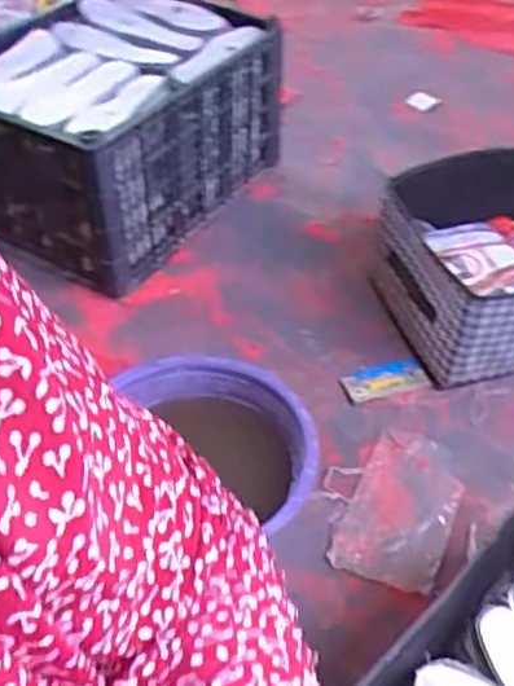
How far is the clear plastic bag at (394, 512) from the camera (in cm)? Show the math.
Edges: (422, 435), (373, 581)
Real size ≈ 19.5 cm
Size in the image = √((422 - 373)² + (581 - 435)²) = 154 px
Focal length ≈ 790 px
Distance = focal length · real size / size in the image = 790 · 19.5 / 154 = 100.0 cm
